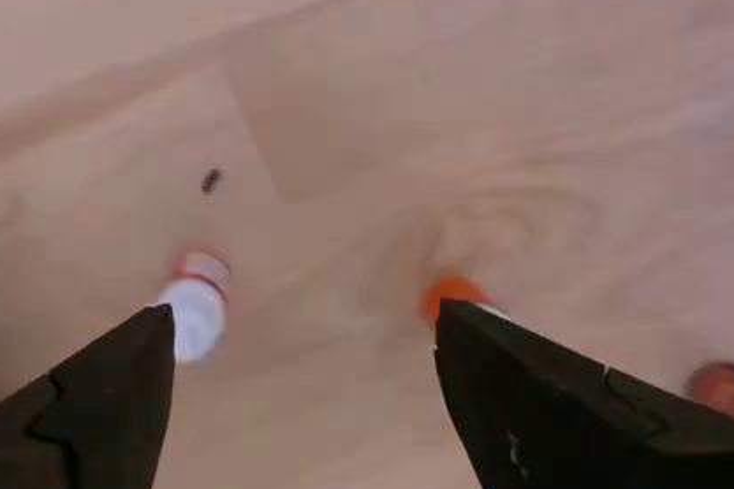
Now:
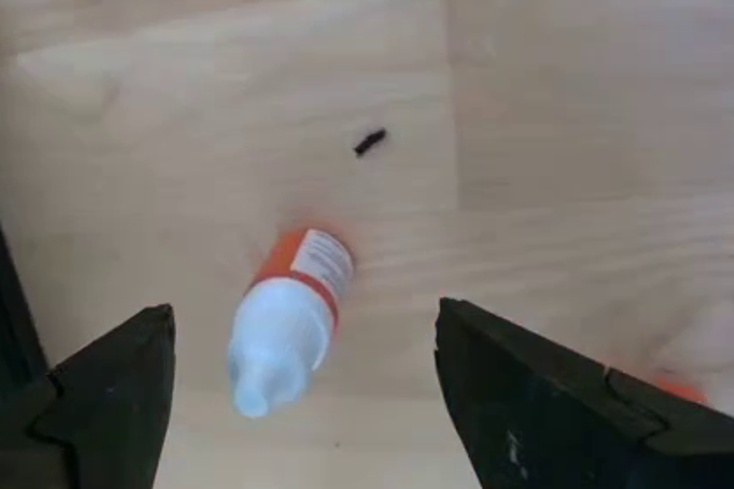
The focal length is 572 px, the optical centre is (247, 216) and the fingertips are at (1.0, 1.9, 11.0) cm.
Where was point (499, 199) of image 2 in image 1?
[306, 191]
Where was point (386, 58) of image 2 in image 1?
[203, 125]
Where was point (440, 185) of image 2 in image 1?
[266, 193]
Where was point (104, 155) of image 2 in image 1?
[19, 251]
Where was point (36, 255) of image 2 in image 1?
out of view
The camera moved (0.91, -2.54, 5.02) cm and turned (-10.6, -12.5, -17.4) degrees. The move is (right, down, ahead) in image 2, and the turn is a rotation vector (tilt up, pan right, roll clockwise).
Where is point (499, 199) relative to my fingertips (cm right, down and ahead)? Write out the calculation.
Same point in image 1: (306, 191)
Lens distortion: small
With the camera's turn undone = (306, 191) rotated by (10.6, 12.5, 17.4) degrees = (460, 120)
Shift in y = 120 - 199 = -79 px
Pixels from centre = 120 - 216 = -96 px
Depth = (focal length * move down - pixels from centre * move ahead) / shift = (572 * (-2.54) - (-96) * 5.02) / (-79) = (-1452.88 - (-481.92)) / (-79) = -970.96 / (-79) = 12.3 cm
Right of the camera = (x - centre x) * depth / focal length = (499 - 247) * 12.3 / 572 = 5.4 cm
Down from the camera = (y - centre y) * depth / focal length = (199 - 216) * 12.3 / 572 = -0.4 cm
Offset = (right, down, depth) - fingertips = (5.4, -0.4, 12.3) - (1.0, 1.9, 11.0) = (4.4, -2.3, 1.3) cm
If I closed now, would that point be between the fingertips? no
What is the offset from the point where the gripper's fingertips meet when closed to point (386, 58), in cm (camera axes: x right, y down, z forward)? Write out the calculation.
Same point in image 1: (203, 125)
Lens distortion: small
With the camera's turn undone = (203, 125) rotated by (10.6, 12.5, 17.4) degrees = (376, 21)
Shift in y = 21 - 58 = -37 px
Pixels from centre = 21 - 216 = -195 px
Depth = (focal length * move down - pixels from centre * move ahead) / shift = (572 * (-2.54) - (-195) * 5.02) / (-37) = (-1452.88 - (-978.9)) / (-37) = -473.98 / (-37) = 12.8 cm
Right of the camera = (x - centre x) * depth / focal length = (386 - 247) * 12.8 / 572 = 3.1 cm
Down from the camera = (y - centre y) * depth / focal length = (58 - 216) * 12.8 / 572 = -3.5 cm
Offset = (right, down, depth) - fingertips = (3.1, -3.5, 12.8) - (1.0, 1.9, 11.0) = (2.1, -5.4, 1.8) cm
If I closed now, would that point be between the fingertips? no
